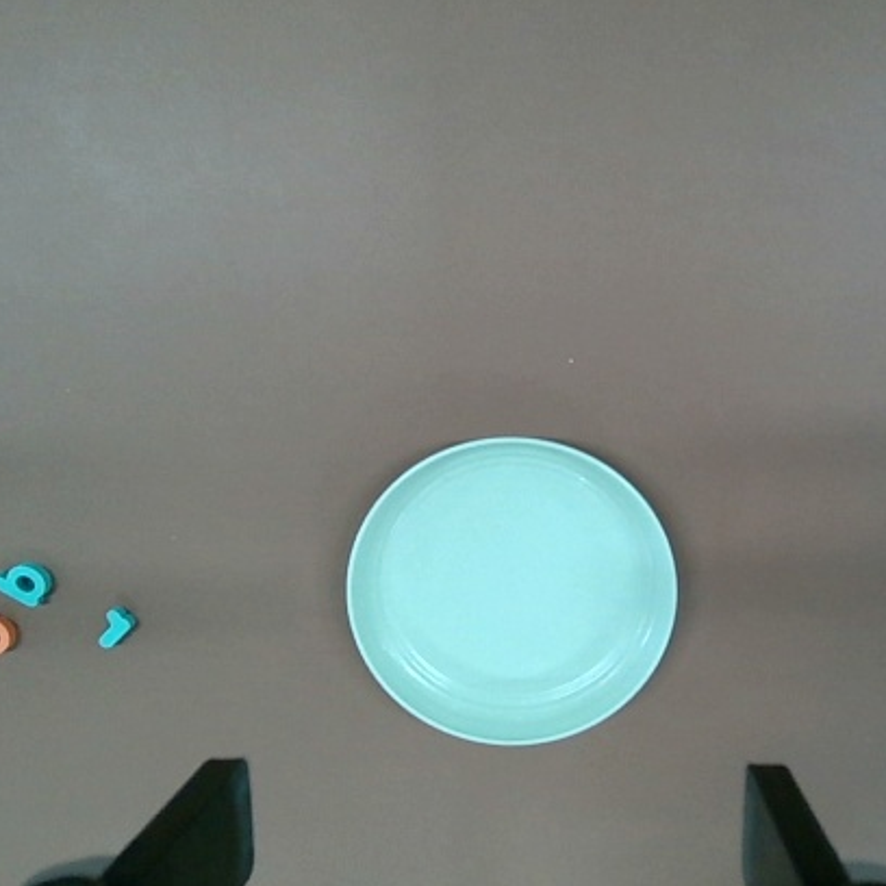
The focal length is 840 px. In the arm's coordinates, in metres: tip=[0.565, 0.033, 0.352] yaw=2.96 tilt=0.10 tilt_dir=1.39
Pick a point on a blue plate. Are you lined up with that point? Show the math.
Blue plate: at (509, 570)
Where the gripper would land: (536, 455)
Error right in the image ≈ -0.018 m
Error up in the image ≈ -0.074 m
Image right, in the arm's axes = (cos(yaw), sin(yaw)) = (cos(2.96), sin(2.96)) = (-0.984, 0.181)
Image up, in the arm's axes = (-sin(yaw), cos(yaw)) = (-0.181, -0.984)
Move = error right × image right + error up × image up = -0.018 × (-0.984, 0.181) + (-0.074) × (-0.181, -0.984) = (0.031, 0.070) m
Target = tip + move = (0.565, 0.033) + (0.031, 0.070) = (0.596, 0.103) m
Distance to move = √(0.031² + 0.070²) = 0.077 m
Lined up (within 0.02 m)? 0.077 ≥ 0.02, so no
